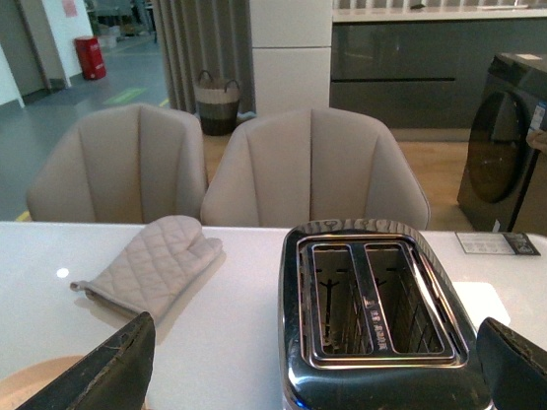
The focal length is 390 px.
What left-right shift would put the TCP in line with the toaster at (386, 394)? A rough figure will do. Don't use digits. Two inches to the right
Along the tool's pointing axis, how far past the tip is the toaster at (386, 394)? A rough figure will do. Don't use digits. Four inches
Gripper vs the toaster at (386, 394) in the camera picture: move up or move down to point straight at it? Down
